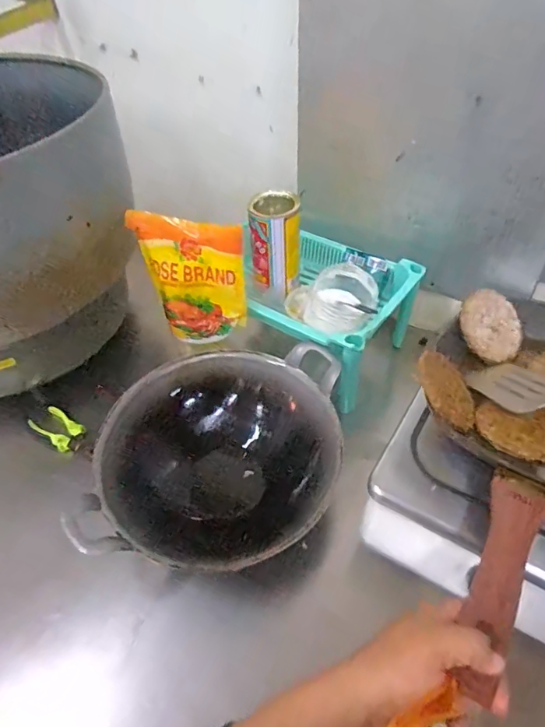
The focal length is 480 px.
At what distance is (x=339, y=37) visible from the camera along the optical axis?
0.584 m

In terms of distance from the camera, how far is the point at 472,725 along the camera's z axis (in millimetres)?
434

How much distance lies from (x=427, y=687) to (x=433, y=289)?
1.883 ft

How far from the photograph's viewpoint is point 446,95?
57.4cm

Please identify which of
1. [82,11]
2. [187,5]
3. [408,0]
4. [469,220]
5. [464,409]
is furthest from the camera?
[187,5]

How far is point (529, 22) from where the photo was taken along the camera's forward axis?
0.492 metres

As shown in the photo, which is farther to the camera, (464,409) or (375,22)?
(375,22)

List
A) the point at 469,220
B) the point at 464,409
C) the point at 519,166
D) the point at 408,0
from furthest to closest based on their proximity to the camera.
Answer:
the point at 469,220 → the point at 519,166 → the point at 408,0 → the point at 464,409

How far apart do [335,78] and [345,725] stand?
0.680 meters

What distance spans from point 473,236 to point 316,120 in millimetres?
273

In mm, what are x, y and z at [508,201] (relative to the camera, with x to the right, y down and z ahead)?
(305, -210, 616)

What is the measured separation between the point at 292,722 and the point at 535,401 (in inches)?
13.29

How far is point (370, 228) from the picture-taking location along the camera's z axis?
2.385 feet

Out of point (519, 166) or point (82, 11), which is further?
point (82, 11)

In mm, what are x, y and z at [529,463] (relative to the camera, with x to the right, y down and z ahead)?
(244, 95, 452)

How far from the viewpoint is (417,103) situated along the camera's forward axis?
1.942ft

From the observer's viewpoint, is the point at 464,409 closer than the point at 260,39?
Yes

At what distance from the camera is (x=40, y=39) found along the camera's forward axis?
0.935 meters

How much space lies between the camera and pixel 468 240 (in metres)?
0.673

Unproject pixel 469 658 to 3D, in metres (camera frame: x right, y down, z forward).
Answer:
(0.119, 0.178, 0.286)

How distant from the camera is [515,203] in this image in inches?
24.14

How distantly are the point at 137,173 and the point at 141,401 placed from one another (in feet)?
2.294

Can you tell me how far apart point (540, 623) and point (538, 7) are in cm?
59.6
